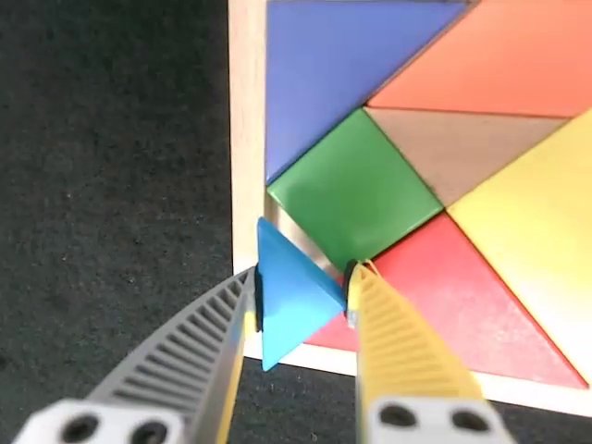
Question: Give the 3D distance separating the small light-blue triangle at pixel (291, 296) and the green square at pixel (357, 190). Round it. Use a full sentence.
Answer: Going straight from the small light-blue triangle at pixel (291, 296) to the green square covers 0.03 meters.

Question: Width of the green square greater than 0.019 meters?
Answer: Yes.

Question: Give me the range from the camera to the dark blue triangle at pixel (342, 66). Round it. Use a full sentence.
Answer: The estimated depth of the dark blue triangle at pixel (342, 66) from the camera is 0.11 meters.

